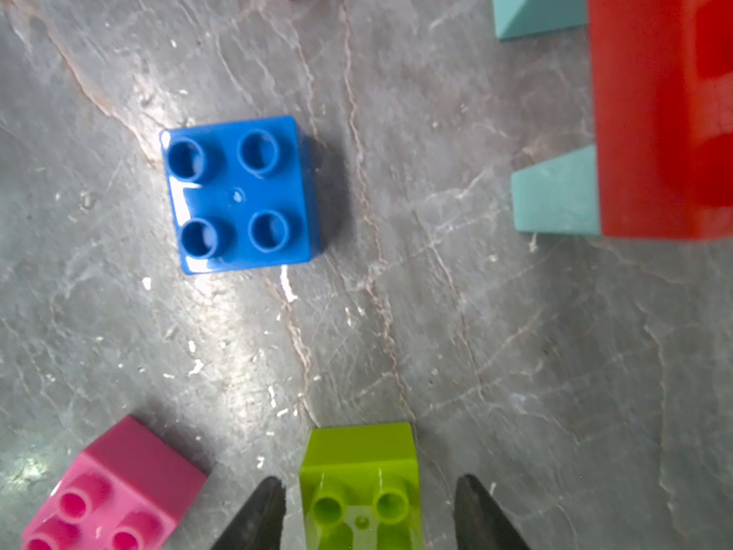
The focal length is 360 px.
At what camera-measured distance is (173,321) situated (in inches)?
4.26

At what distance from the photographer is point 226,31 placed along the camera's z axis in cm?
9.8

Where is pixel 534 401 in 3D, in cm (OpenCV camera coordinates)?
(5.2, 3.7, 10.9)

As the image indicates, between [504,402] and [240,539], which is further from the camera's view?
[504,402]

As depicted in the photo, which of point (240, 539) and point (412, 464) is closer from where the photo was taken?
point (240, 539)

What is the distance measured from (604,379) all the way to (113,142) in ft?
0.519

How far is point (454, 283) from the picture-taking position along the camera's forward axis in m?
0.105

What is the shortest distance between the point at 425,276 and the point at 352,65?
58 mm

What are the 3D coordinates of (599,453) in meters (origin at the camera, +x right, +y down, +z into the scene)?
(0.074, 0.053, 0.110)

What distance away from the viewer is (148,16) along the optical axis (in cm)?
9.8

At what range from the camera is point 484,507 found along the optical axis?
3.05 inches

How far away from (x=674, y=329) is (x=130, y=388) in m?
0.167

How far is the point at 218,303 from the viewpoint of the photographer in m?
0.107

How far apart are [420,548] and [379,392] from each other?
0.128ft

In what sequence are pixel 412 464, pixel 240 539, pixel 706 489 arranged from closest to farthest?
pixel 240 539 → pixel 412 464 → pixel 706 489

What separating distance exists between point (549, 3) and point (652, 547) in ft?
0.507

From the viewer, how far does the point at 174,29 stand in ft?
0.321

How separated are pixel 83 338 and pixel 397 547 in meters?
0.107

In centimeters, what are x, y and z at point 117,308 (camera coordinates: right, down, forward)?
(-7.5, 0.9, 10.8)

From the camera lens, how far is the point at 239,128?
0.270 feet

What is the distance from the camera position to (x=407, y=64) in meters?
0.097

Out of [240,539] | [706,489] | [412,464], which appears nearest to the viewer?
[240,539]
